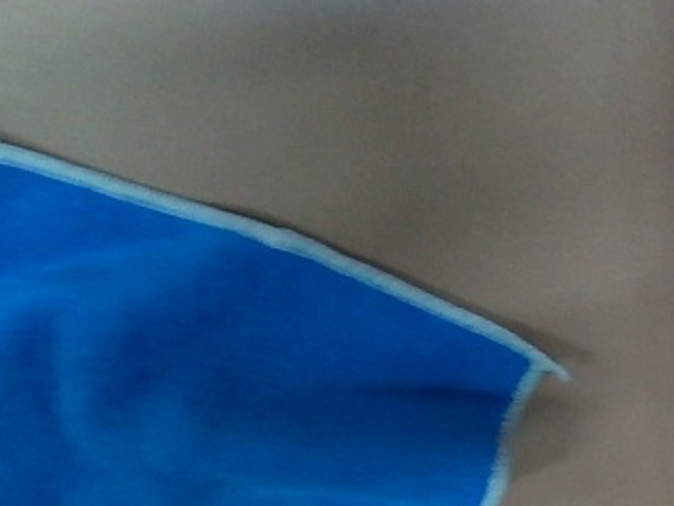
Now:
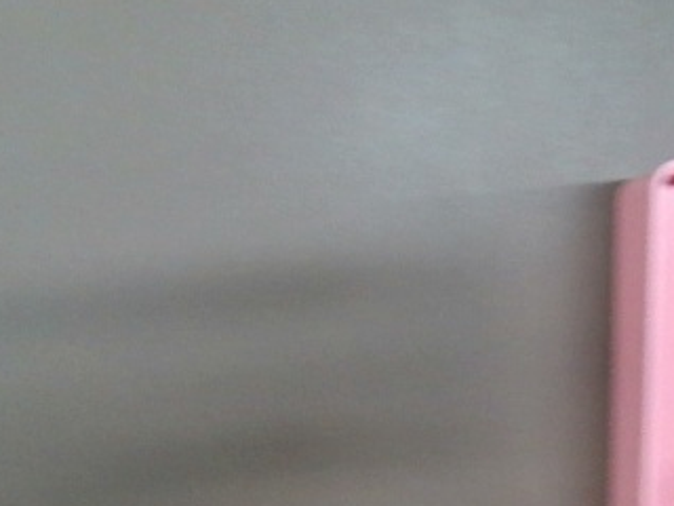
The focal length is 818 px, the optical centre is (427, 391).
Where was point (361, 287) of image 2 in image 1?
[217, 118]
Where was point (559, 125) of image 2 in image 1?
out of view
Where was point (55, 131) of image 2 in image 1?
out of view
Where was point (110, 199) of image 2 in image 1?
out of view
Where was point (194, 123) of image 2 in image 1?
out of view
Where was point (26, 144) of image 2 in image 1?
out of view
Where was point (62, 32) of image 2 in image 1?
out of view
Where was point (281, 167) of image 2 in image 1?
out of view
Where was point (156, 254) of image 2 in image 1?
out of view
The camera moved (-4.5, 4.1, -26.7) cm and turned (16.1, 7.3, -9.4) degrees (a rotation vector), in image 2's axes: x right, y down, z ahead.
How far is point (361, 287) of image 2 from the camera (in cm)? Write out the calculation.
In image 1: (217, 118)
Lens distortion: small
Corrected for the turn = (217, 118) rotated by (-16.1, -7.3, 9.4) degrees = (146, 313)
Disparity in x = 146 − 361 = -215 px
Pixels from centre = 146 − 427 = -281 px
Depth = (focal length × move right − pixels from centre × move ahead) / disparity = (818 × (-4.5) − (-281) × (-26.7)) / (-215) = (-3681 − 7502.7) / (-215) = -11183.7 / (-215) = 52.0 cm
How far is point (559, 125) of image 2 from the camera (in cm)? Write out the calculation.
In image 1: out of view, so can't triangulate
Depth by eye ≈ 50.1 cm
